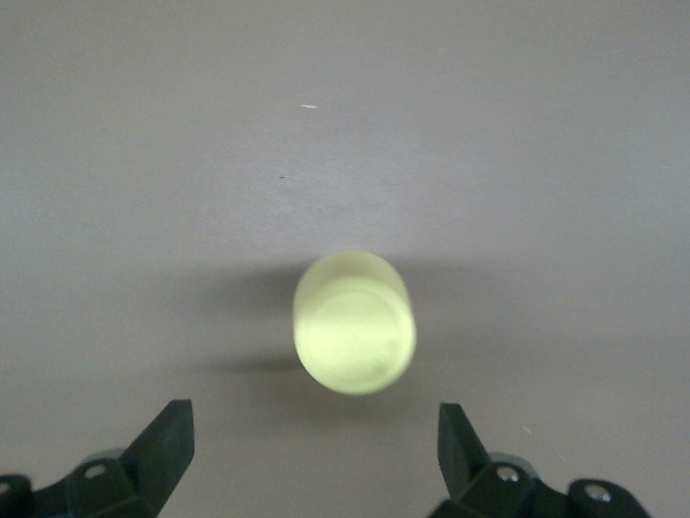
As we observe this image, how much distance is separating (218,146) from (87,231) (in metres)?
0.10

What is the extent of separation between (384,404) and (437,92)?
211mm

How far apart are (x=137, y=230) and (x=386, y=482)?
240mm

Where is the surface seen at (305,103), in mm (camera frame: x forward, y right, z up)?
(272, -27, 103)

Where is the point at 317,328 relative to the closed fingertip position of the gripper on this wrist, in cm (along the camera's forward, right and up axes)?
(3.4, -0.3, 2.8)

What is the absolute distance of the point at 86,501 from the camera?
96 mm

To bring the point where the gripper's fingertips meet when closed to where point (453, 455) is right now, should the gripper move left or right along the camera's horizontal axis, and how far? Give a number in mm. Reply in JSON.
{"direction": "right", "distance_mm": 43}

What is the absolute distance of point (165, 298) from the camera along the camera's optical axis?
0.910ft

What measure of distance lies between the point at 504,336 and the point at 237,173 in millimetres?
208

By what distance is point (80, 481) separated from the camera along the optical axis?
0.10 metres

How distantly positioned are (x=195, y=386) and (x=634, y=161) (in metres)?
0.33

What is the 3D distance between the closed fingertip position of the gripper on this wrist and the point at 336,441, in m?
0.14

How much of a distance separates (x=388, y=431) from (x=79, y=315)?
223 mm

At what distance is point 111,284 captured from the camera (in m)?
0.28

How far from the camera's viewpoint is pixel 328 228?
27.6cm

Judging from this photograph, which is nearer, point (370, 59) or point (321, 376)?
point (321, 376)

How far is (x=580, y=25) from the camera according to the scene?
0.27 m

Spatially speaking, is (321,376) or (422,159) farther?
(422,159)

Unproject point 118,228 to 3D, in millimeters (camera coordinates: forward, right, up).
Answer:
(274, -152, 21)

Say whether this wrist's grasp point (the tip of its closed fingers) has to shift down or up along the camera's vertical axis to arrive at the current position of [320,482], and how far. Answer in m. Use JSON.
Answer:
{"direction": "down", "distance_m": 0.093}

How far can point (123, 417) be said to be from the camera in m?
0.28

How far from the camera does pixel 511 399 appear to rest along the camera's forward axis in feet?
0.93

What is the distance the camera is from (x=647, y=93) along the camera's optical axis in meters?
0.27

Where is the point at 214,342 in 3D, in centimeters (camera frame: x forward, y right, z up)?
(27.9, -9.0, -5.5)
